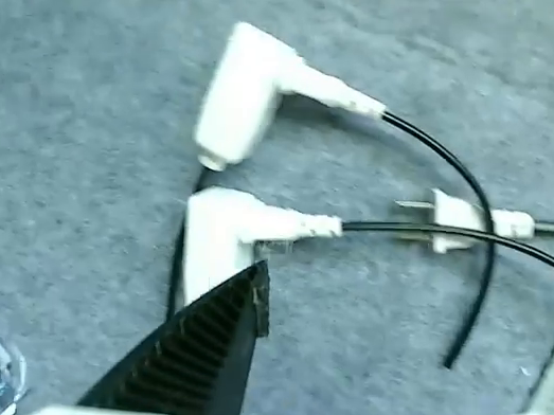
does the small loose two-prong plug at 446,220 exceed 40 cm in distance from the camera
no
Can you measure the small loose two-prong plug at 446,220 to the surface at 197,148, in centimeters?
10.8 cm
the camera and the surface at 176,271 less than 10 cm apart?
no
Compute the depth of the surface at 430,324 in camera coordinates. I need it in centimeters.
20.6 cm or so.
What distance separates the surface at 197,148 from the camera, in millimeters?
It's about 209 mm away.
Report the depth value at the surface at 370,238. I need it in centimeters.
It's 20.4 cm away.
